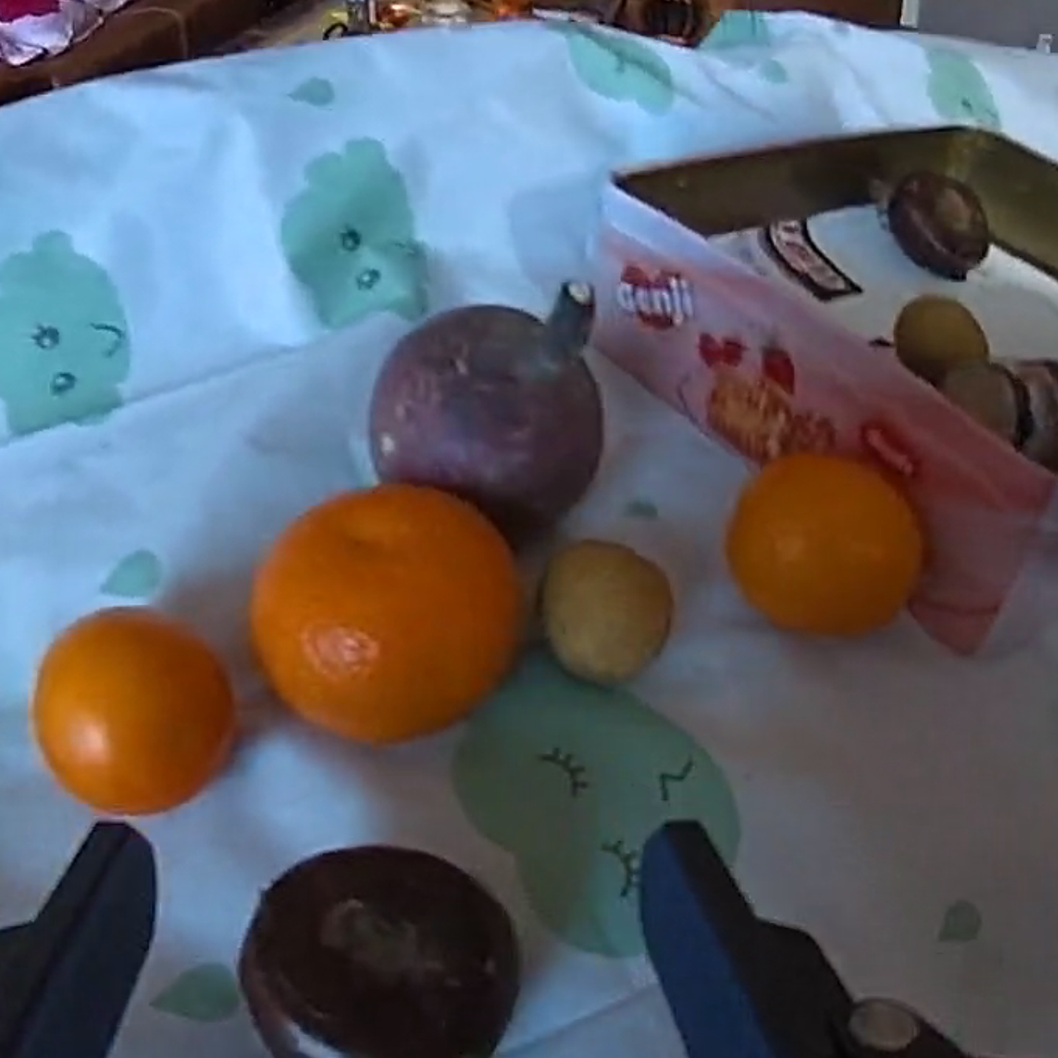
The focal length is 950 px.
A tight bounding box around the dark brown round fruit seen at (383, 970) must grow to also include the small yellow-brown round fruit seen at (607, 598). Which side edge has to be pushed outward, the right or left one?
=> right
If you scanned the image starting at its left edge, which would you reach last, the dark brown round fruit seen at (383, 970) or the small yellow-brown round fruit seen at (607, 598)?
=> the small yellow-brown round fruit
